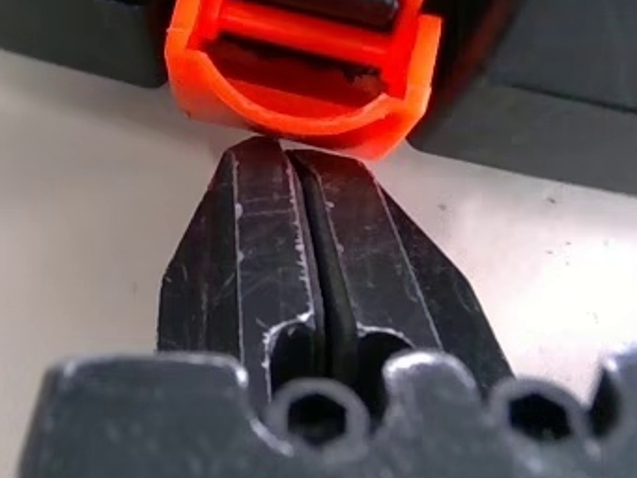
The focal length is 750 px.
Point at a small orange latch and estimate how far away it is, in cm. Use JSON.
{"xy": [253, 64], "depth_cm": 8.4}
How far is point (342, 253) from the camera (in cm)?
6.9
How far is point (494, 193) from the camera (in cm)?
10.5
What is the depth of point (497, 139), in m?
0.092
